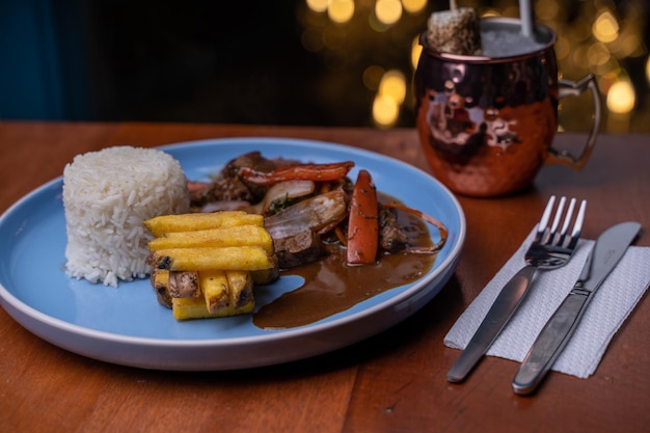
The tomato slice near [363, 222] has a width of 2 centimetres.
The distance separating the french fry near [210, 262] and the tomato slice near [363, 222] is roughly 13 centimetres.
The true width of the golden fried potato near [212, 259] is 1 centimetre.
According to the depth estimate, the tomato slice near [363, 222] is 70 centimetres from the camera.
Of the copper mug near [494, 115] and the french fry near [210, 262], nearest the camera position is the french fry.
